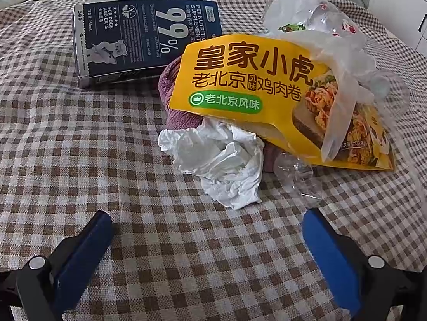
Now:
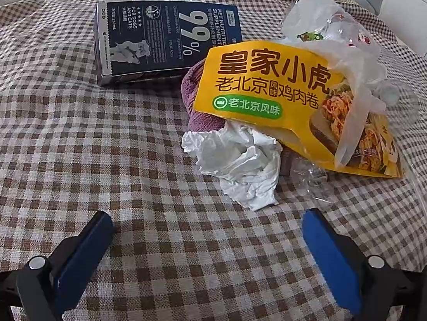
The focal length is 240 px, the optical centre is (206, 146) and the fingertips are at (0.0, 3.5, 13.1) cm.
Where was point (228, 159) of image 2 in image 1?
[207, 157]
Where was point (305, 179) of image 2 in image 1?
[290, 175]
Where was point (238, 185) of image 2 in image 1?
[219, 183]
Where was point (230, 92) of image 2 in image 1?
[206, 88]
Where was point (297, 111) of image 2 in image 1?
[278, 104]
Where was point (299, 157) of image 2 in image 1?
[283, 152]
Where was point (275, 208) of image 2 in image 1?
[259, 206]
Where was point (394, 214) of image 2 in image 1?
[387, 208]
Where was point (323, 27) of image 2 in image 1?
[306, 19]
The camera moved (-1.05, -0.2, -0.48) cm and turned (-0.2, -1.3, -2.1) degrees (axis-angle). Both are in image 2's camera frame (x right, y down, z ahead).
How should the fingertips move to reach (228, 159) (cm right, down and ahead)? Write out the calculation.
Match in image 1: (207, 157)
Lens distortion: small
Corrected for the turn = (207, 157) rotated by (0.2, 1.3, 2.1) degrees = (212, 156)
Disparity in x = 212 - 228 = -16 px
Pixels from centre = 212 - 206 = 6 px
Depth = (focal length * move right - pixels from centre * move ahead) / disparity = (240 * (-1.05) - 6 * (-0.48)) / (-16) = (-252 - (-2.88)) / (-16) = -249.12 / (-16) = 15.6 cm
Right of the camera = (x - centre x) * depth / focal length = (228 - 206) * 15.6 / 240 = 1.4 cm
Down from the camera = (y - centre y) * depth / focal length = (159 - 146) * 15.6 / 240 = 0.8 cm
Offset = (right, down, depth) - fingertips = (1.4, 0.8, 15.6) - (0.0, 3.5, 13.1) = (1.4, -2.7, 2.5) cm
If I closed now, would that point be between the fingertips? no
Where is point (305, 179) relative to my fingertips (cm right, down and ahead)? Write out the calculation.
Match in image 1: (290, 175)
Lens distortion: too large to triangulate
Depth ~ 16.7 cm
Right of the camera ~ 7.4 cm
Down from the camera ~ 2.5 cm
Offset = (right, down, depth) - fingertips = (7.4, 2.5, 16.7) - (0.0, 3.5, 13.1) = (7.4, -1.0, 3.6) cm
If I closed now, would that point be between the fingertips? no
